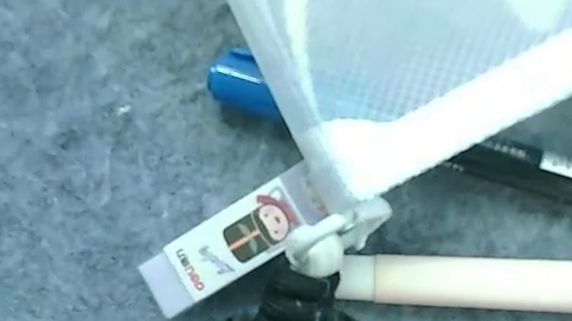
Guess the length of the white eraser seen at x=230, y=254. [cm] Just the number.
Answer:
4.7
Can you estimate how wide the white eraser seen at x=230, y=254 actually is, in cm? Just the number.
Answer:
1.6
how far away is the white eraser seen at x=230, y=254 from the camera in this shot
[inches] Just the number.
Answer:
5.0
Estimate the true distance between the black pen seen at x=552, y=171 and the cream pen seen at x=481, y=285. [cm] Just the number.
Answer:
3.0
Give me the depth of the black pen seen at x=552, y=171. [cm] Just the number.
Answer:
11.9
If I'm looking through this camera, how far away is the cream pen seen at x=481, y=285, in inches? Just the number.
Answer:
4.9
